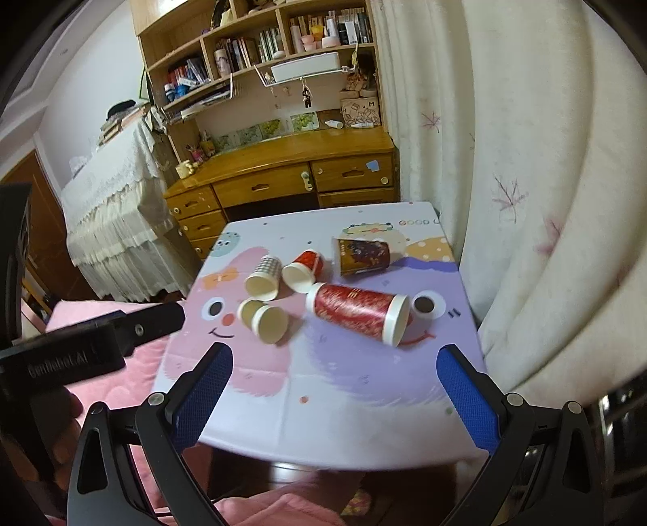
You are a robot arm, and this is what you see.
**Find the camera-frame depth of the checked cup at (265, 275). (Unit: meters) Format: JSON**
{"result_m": 0.528}

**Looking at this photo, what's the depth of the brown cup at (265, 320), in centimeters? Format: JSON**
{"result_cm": 44.7}

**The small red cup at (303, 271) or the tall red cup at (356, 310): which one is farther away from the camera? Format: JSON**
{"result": "small red cup"}

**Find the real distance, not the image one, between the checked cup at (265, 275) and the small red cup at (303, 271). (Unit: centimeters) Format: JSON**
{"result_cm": 8.6}

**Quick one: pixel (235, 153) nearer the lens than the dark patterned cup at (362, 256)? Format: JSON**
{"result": false}

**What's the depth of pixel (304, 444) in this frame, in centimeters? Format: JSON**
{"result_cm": 34.0}

